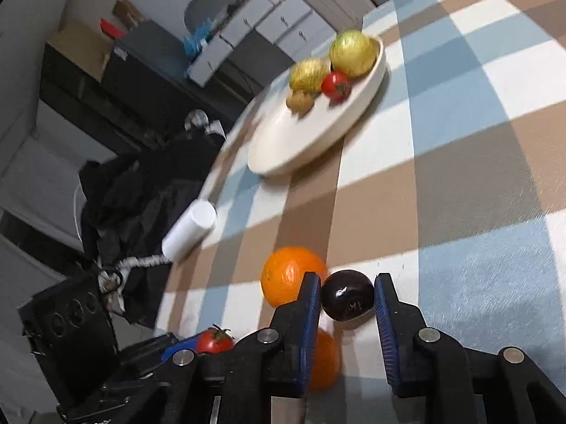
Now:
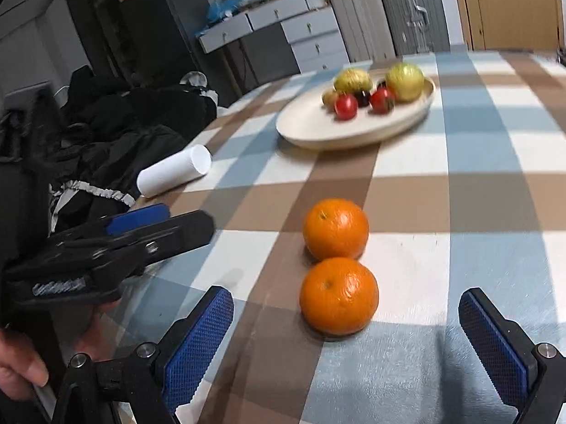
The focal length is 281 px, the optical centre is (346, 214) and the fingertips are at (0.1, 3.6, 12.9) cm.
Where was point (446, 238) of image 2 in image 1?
[413, 257]
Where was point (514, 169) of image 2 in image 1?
[498, 120]
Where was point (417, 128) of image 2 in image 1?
[379, 103]
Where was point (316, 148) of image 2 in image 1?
[283, 172]
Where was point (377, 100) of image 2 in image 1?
[328, 90]
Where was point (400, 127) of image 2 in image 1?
[357, 111]
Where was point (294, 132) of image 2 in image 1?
[259, 165]
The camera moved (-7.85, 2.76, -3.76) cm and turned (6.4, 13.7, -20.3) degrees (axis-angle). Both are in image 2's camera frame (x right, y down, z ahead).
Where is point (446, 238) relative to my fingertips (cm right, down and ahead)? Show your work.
Same point in image 1: (413, 257)
Lens distortion: small
With the camera's turn undone = (413, 257) rotated by (-6.4, -13.7, 20.3) degrees = (322, 297)
Shift in x = 322 - 446 = -124 px
Pixels from centre = 322 - 346 = -24 px
Depth = (focal length * move right - pixels from centre * move ahead) / shift = (281 * (-7.85) - (-24) * (-3.76)) / (-124) = (-2205.85 - 90.24) / (-124) = -2296.09 / (-124) = 18.5 cm
Right of the camera ≈ 6.9 cm
Down from the camera ≈ 1.6 cm
Offset = (right, down, depth) - fingertips = (6.9, 1.6, 18.5) - (0.1, 3.6, 12.9) = (6.8, -2.0, 5.6) cm
Would closing now pinch that exact spot? no
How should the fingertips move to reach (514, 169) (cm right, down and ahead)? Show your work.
Same point in image 1: (498, 120)
Lens distortion: too large to triangulate
Depth ≈ 20.9 cm
Right of the camera ≈ 14.5 cm
Down from the camera ≈ -3.9 cm
Offset = (right, down, depth) - fingertips = (14.5, -3.9, 20.9) - (0.1, 3.6, 12.9) = (14.4, -7.5, 8.0) cm
Would closing now pinch that exact spot? no
